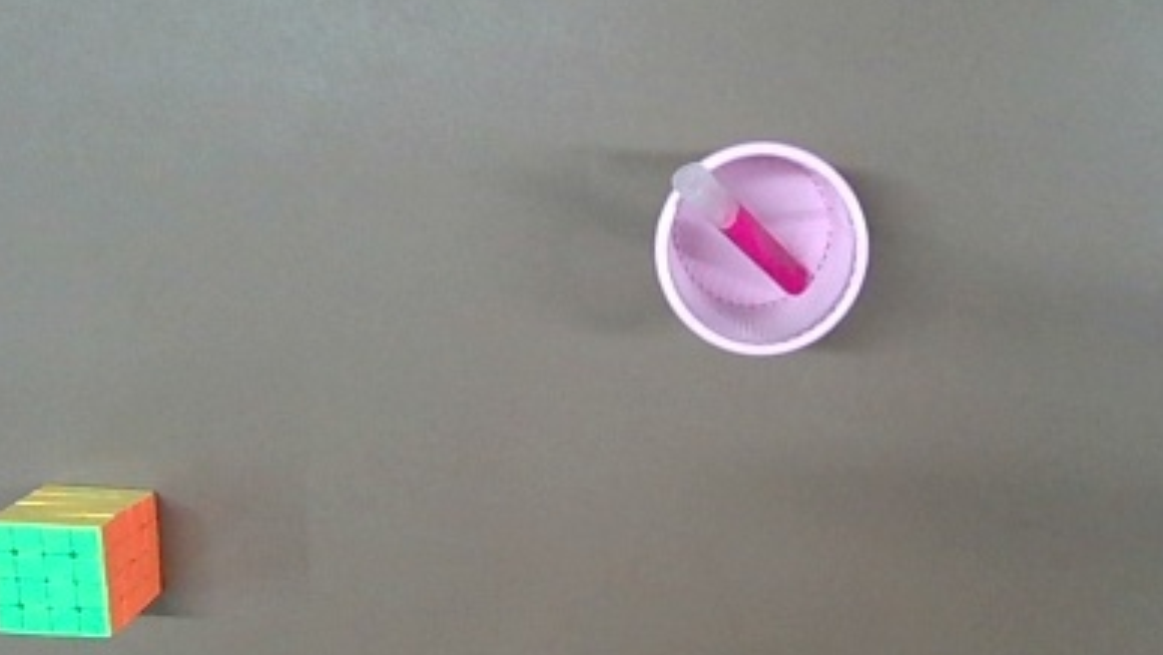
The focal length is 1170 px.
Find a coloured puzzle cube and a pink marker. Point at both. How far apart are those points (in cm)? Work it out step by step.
Coloured puzzle cube: pixel (73, 566), depth ≈ 57.0 cm
Pink marker: pixel (695, 181), depth ≈ 47.4 cm
Offset across the image ≈ 35.0 cm
Depth offset = 57.0 - 47.4 = 9.6 cm
Total distance = sqrt(offset across the image^2 + depth offset^2) = sqrt(35.0^2 + 9.6^2) = 36.3 cm
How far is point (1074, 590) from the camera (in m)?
0.64
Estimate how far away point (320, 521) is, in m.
0.63
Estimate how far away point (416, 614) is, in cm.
64.1
